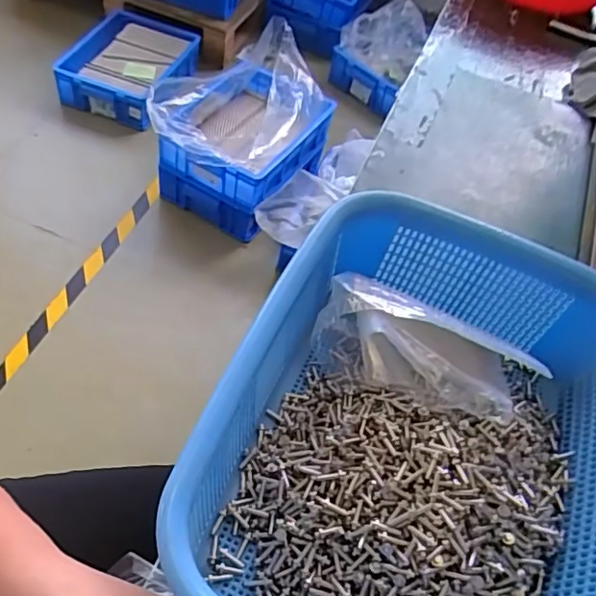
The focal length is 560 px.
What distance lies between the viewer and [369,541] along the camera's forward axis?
0.27 meters

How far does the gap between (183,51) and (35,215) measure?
70.7cm

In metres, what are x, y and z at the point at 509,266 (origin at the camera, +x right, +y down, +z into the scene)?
(0.131, -0.015, 0.385)

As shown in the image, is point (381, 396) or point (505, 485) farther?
point (381, 396)

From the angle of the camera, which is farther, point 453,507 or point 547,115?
point 547,115

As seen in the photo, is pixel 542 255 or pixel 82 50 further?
pixel 82 50

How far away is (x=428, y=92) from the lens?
0.62 metres

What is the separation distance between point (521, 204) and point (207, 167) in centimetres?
97.6

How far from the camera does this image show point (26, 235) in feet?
4.61

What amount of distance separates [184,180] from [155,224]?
156 mm

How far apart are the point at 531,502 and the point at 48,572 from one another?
0.809 ft

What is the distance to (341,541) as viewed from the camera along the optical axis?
0.27 meters

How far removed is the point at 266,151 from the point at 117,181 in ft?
1.52

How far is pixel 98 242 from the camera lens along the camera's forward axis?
1402mm

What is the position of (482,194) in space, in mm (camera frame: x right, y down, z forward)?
(152, -82, 524)

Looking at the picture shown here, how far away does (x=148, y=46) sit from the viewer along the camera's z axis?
182.0 cm

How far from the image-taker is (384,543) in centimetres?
26.9

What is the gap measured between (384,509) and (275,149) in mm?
1200

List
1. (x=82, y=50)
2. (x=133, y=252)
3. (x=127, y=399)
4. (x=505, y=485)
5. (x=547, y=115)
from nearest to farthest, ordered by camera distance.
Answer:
(x=505, y=485) < (x=547, y=115) < (x=127, y=399) < (x=133, y=252) < (x=82, y=50)

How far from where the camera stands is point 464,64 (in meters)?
0.66

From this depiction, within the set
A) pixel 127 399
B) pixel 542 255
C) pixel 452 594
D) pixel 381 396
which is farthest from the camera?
pixel 127 399

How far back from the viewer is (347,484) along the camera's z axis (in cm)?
28.8

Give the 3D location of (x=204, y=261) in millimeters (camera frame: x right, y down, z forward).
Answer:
(-256, -84, 1481)
